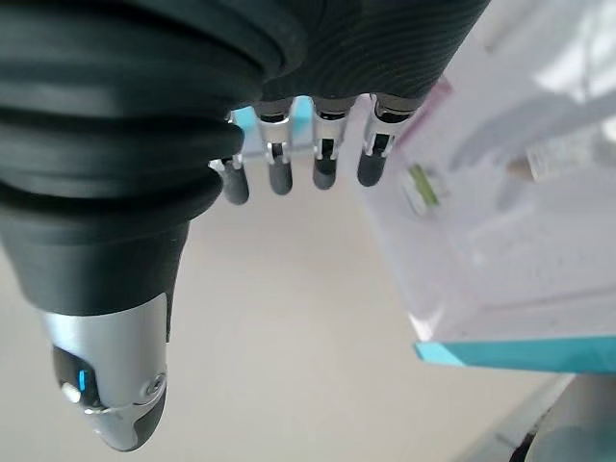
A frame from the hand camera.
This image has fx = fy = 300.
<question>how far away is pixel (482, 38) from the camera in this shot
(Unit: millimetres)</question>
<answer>340</answer>
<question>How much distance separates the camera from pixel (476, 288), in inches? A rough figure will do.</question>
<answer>17</answer>
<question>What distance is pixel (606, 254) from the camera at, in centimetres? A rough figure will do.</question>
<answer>29</answer>
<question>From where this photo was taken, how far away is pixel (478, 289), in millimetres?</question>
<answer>429</answer>
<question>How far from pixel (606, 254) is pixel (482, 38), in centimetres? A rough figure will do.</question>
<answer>27</answer>
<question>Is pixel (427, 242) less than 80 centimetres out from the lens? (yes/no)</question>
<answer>yes</answer>
